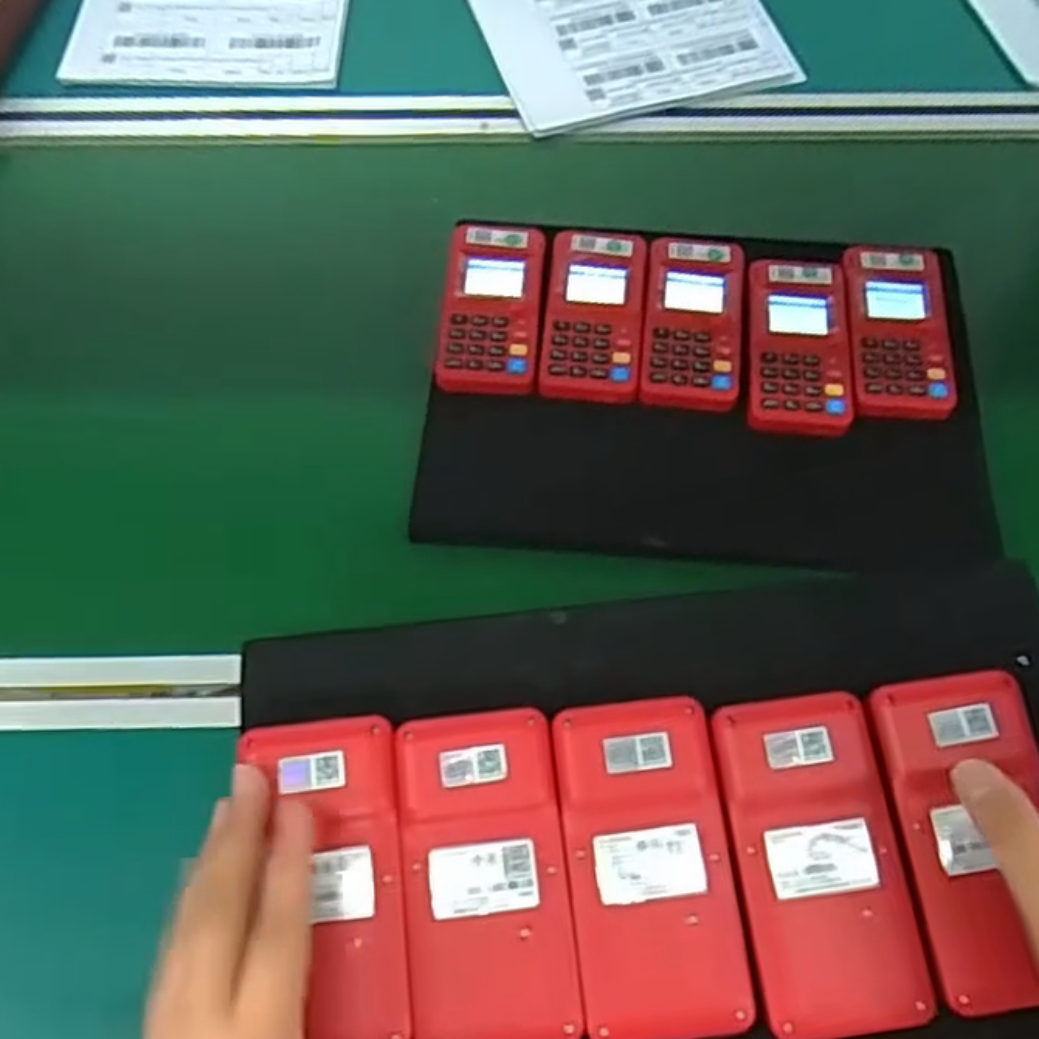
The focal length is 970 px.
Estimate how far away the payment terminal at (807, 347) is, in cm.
60.9
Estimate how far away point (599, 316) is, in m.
0.613
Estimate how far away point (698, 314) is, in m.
0.611
